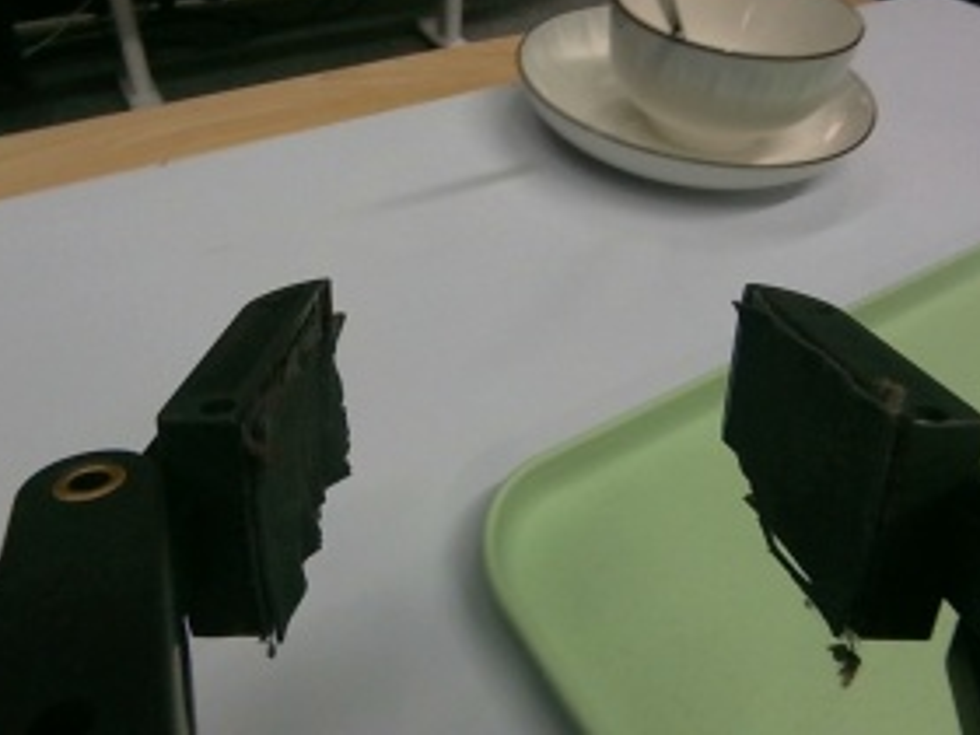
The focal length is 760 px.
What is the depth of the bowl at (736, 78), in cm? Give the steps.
True size ≈ 10.5 cm
Opposite edges: (610, 52), (855, 52)
Size in pixels = 855 - 610 = 245 px
Depth = focal length * true size / size in pixels = 760 * 10.5 / 245 = 32.6 cm
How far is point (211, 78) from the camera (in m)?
1.757
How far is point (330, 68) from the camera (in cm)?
182.7
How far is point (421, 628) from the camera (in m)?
0.201
